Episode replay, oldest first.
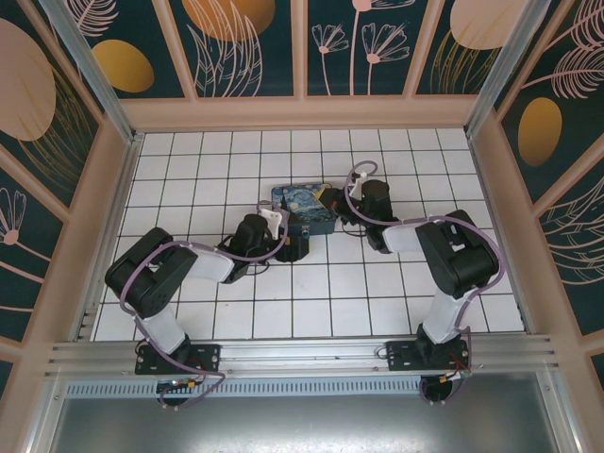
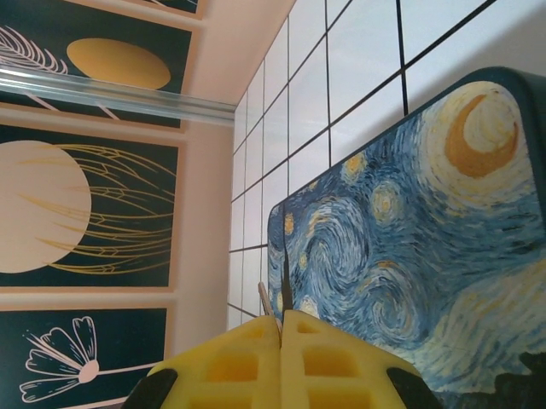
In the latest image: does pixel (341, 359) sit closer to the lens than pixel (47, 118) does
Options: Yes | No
Yes
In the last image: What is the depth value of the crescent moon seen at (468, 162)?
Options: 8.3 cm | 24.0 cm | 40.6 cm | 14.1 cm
8.3 cm
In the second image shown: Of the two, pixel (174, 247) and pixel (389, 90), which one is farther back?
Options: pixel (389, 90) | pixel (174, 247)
pixel (174, 247)
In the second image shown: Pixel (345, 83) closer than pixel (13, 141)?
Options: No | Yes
Yes
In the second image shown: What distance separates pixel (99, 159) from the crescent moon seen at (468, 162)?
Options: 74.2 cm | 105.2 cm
74.2 cm
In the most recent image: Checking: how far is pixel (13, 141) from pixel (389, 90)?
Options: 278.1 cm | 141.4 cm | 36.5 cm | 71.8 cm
71.8 cm
